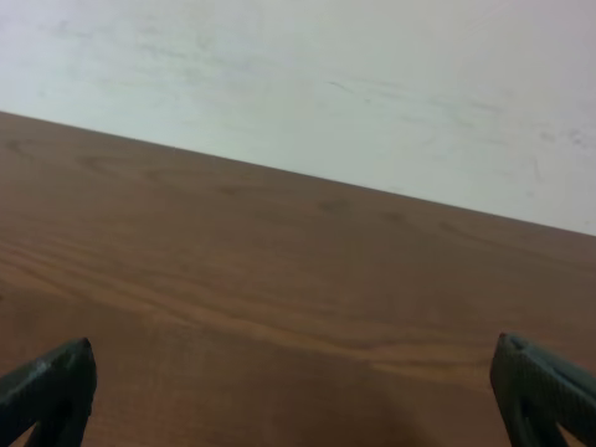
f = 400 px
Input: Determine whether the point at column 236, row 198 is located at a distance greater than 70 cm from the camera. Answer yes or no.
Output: No.
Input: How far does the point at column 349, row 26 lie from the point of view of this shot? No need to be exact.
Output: From the lens, the point at column 349, row 26 is about 51 cm away.
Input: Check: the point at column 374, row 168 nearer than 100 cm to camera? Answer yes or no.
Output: Yes.
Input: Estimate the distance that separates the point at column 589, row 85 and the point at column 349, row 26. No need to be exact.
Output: distance from the point at column 589, row 85 to the point at column 349, row 26 is roughly 30 cm
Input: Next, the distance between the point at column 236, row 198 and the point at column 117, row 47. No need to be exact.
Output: As the crow flies, the point at column 236, row 198 to the point at column 117, row 47 is 28 cm.
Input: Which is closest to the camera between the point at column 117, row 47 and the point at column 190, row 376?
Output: Between the point at column 117, row 47 and the point at column 190, row 376, the one more in the foreground is the point at column 190, row 376.
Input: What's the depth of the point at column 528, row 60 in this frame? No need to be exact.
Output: The distance from the camera to the point at column 528, row 60 is 49 cm.
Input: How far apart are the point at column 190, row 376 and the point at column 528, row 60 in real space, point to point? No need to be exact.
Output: The point at column 190, row 376 and the point at column 528, row 60 sit about 52 cm from each other.
